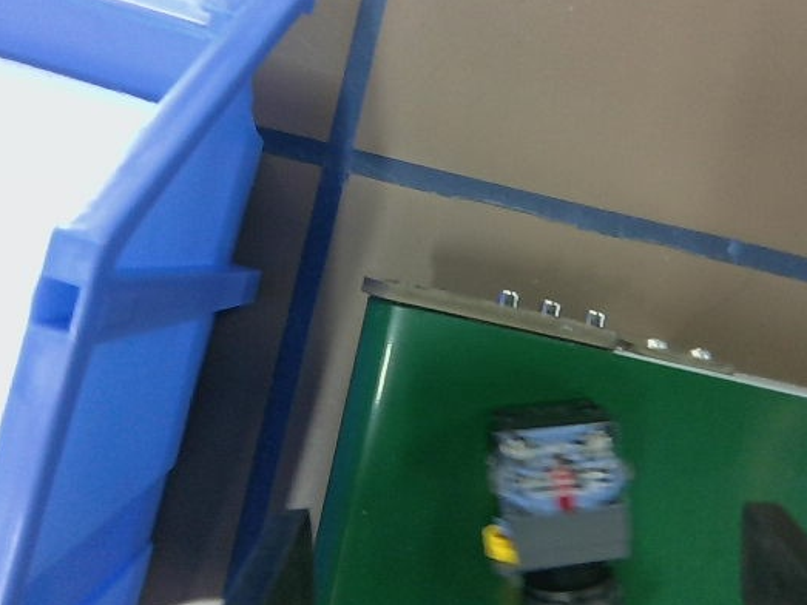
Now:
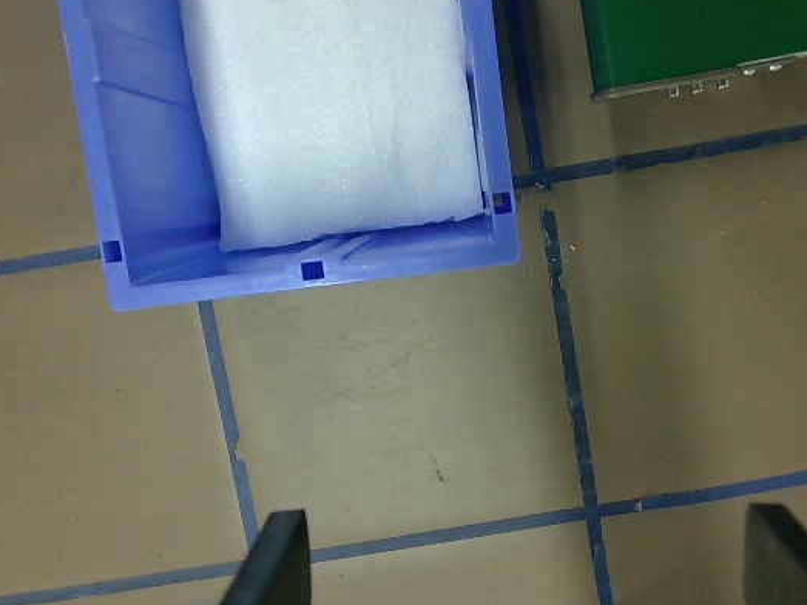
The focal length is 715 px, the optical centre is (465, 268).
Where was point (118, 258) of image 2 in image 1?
out of view
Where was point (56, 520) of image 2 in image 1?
out of view
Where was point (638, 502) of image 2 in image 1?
out of view
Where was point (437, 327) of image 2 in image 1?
out of view
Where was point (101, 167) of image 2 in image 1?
out of view
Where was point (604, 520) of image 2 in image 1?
out of view
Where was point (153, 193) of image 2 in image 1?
out of view
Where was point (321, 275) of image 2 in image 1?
out of view
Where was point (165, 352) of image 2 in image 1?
out of view
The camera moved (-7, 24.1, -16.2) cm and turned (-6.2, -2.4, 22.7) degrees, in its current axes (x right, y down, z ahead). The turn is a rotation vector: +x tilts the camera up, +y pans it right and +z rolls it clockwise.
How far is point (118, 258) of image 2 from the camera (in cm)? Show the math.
In image 1: out of view, so can't triangulate
Depth by eye ≈ 34.6 cm
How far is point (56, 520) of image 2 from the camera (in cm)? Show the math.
In image 1: out of view, so can't triangulate
Depth by eye ≈ 50.7 cm
